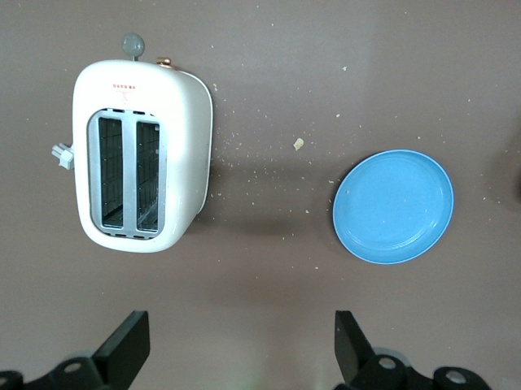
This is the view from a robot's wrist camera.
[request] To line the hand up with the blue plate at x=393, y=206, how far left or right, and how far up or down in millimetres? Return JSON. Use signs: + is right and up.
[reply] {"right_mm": 230, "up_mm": 16}
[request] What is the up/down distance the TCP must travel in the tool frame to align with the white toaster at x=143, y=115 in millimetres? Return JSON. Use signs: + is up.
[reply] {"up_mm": 136}
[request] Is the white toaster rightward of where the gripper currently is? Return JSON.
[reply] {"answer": false}
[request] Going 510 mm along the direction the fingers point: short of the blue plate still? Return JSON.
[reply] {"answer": false}
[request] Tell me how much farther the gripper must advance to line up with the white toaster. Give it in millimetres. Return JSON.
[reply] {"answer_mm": 187}
